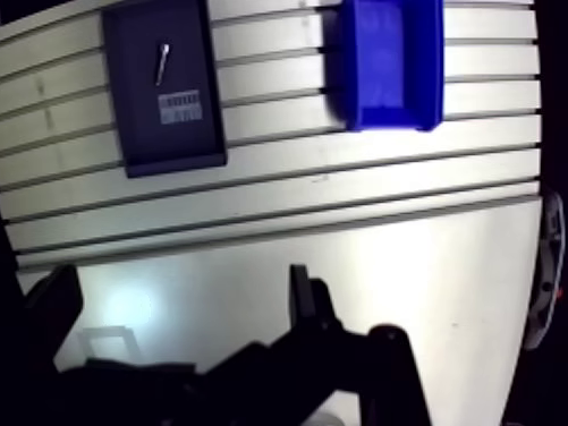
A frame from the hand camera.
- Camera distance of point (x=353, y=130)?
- 482 mm
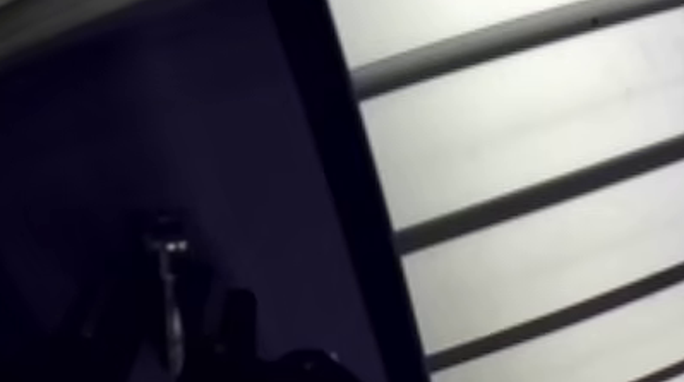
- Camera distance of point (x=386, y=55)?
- 168 mm
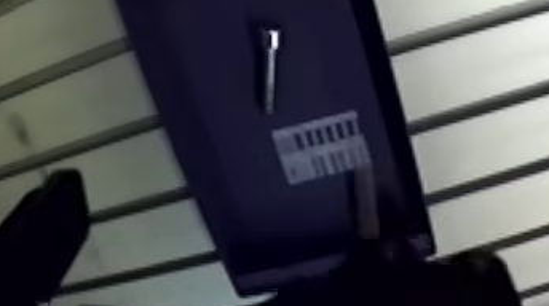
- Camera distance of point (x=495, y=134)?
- 347 mm
